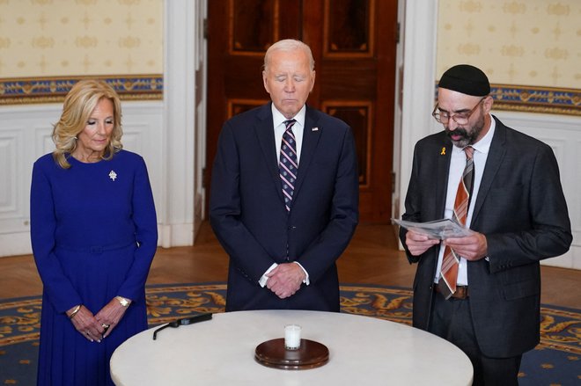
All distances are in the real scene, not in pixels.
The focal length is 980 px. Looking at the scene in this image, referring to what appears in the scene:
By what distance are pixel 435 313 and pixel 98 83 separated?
1.42m

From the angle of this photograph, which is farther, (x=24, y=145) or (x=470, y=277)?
(x=24, y=145)

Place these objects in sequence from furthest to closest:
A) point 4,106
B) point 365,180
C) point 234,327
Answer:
point 365,180 > point 4,106 > point 234,327

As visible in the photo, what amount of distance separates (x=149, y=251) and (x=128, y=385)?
1033mm

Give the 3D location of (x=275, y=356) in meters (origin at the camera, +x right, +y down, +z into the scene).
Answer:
(-0.04, 0.46, 2.75)

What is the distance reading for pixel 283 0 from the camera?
7926 mm

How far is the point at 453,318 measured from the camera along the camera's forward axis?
324cm

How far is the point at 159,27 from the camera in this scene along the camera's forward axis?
717 centimetres

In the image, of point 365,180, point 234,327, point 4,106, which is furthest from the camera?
point 365,180

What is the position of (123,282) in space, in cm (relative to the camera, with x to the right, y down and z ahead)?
(-60, 32, 351)

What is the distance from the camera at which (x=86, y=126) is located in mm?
3428

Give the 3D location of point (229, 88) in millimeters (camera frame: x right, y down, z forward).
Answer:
(-504, -863, 8102)

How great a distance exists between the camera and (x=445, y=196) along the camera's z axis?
3270 millimetres

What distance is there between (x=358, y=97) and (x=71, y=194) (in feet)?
16.2

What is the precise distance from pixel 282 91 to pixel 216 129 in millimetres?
4844

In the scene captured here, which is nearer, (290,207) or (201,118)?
(290,207)

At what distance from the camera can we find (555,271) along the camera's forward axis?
22.6 ft

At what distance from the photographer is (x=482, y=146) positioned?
3205mm

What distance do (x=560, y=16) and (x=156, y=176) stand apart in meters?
3.14

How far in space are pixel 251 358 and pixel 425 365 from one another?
1.61 ft

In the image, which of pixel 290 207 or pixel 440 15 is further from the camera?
pixel 440 15

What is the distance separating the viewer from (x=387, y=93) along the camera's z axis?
319 inches

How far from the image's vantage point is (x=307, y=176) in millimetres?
3510
